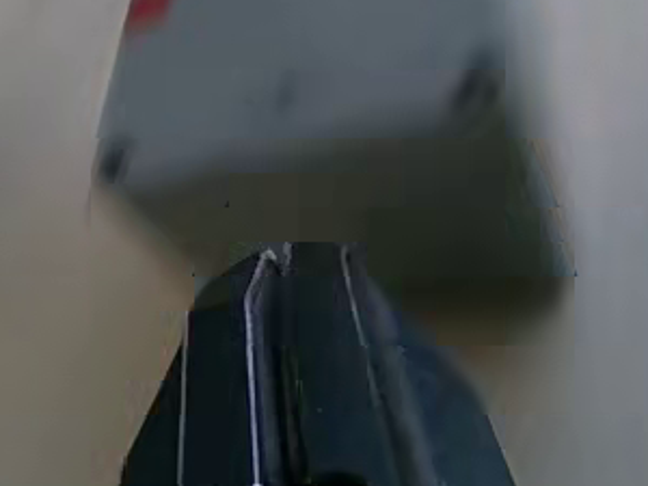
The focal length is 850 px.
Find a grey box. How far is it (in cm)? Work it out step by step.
Position in the image: (322, 85)
Edges: (101, 123), (510, 34)
Span in pixels = √((510 − 101)² + (123 − 34)²) = 419 px
Actual span ≈ 7.0 cm
Depth = focal length × actual span / span in pixels = 850 × 7.0 / 419 = 14.2 cm
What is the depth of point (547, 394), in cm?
14.8
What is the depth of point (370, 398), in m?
0.068
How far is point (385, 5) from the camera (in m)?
0.138
